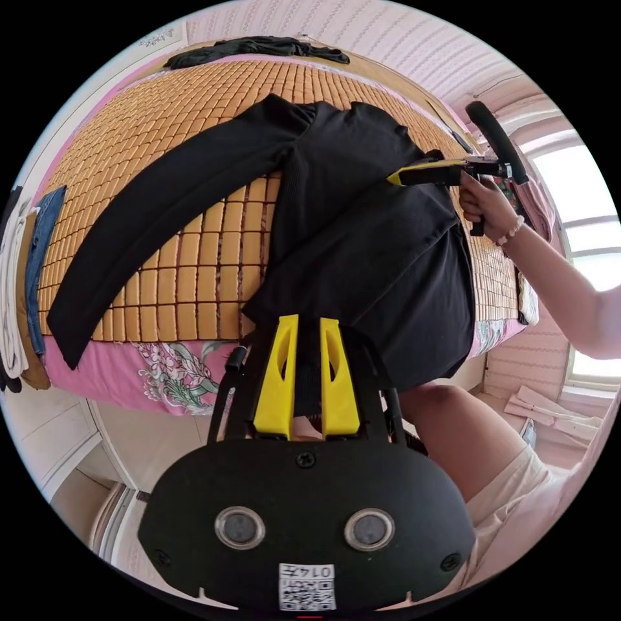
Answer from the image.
Say which is more distant from the camera: pixel column 322, row 255 or pixel column 395, row 284. -> pixel column 395, row 284
Does the camera see pixel column 239, row 204 at a greater distance than pixel column 333, row 183? -> No.
hey which is further back, pixel column 413, row 197 or pixel column 317, row 225 -> pixel column 413, row 197
Find the distance between pixel column 323, row 166 and the camera. Measure in cm. Leave out the unit. -> 20.8
How distant is pixel column 413, row 197 from pixel column 322, row 255 (cm)? Leave out the unit. -> 22.9
If you stretched a string from pixel column 317, row 225 straight to pixel column 239, row 204, how long would it be (cm)? Leave out the unit. -> 9.9
Straight-line distance, pixel column 333, row 183 to pixel column 395, row 284 (cm)? Leave out the unit. -> 16.8
